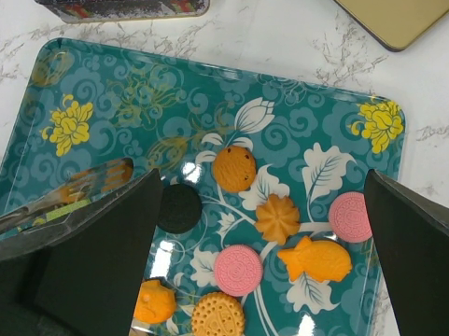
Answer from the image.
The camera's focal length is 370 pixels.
So is the teal flowered tray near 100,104 closer to the fingertips, or the orange round cookie near 234,164? Answer in JSON.
Answer: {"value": "orange round cookie"}
